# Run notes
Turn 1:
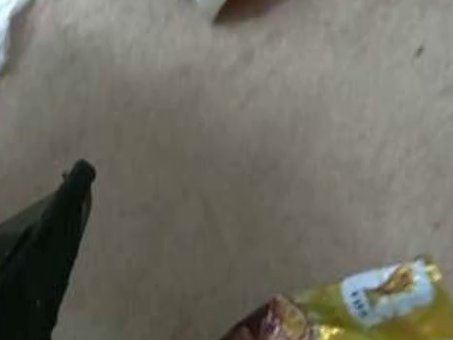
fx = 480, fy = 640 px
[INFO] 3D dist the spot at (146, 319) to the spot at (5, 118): 160 mm
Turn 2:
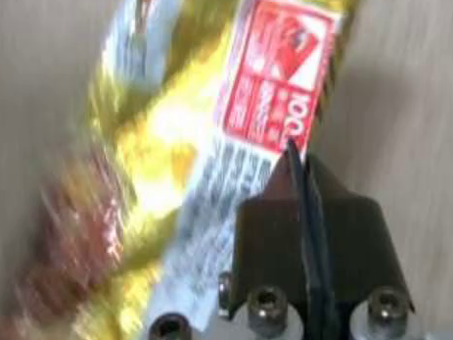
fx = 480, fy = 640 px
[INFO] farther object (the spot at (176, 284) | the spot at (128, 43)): the spot at (128, 43)
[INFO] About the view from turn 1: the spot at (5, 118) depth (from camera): 329 mm
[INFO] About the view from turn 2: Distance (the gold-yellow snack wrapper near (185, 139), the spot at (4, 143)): 84 mm
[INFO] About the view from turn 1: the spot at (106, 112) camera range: 309 mm
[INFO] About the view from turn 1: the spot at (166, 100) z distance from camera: 301 mm
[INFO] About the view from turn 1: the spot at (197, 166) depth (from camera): 274 mm
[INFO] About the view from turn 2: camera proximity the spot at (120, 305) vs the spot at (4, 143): the spot at (120, 305)
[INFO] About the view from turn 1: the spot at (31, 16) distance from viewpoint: 368 mm
